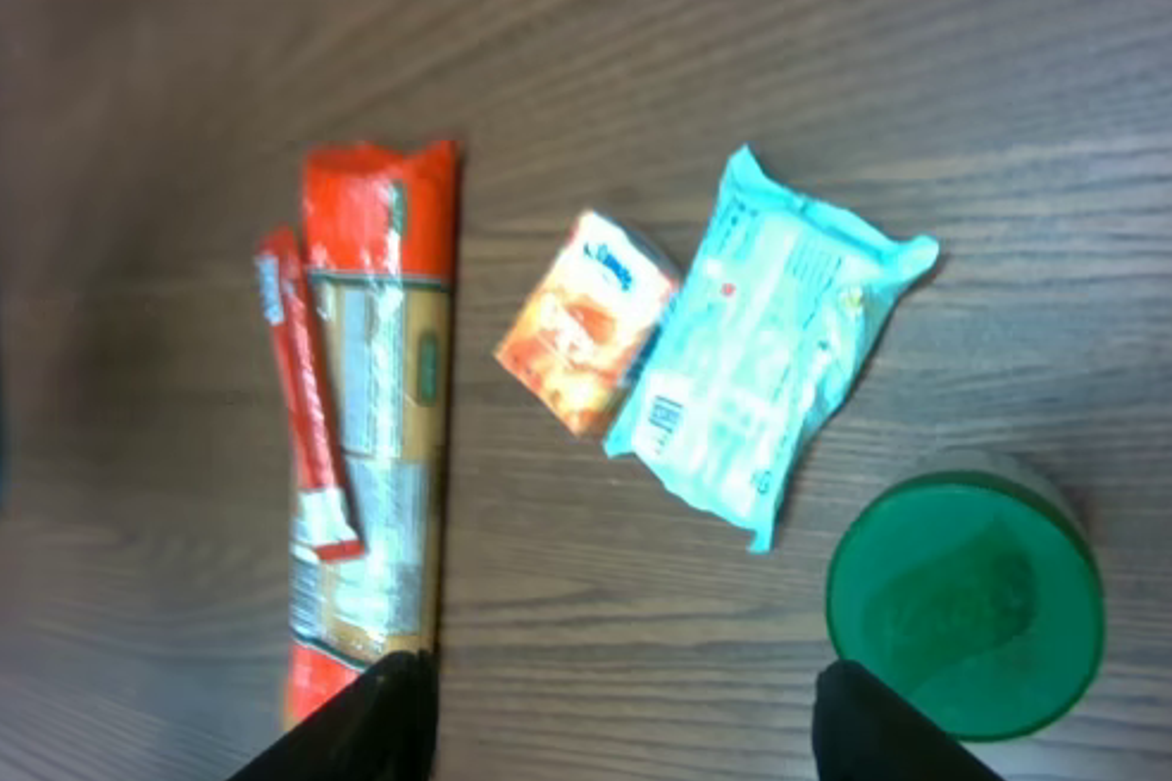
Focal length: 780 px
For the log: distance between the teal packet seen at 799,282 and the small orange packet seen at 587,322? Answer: 8.4 cm
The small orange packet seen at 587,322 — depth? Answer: 30.2 cm
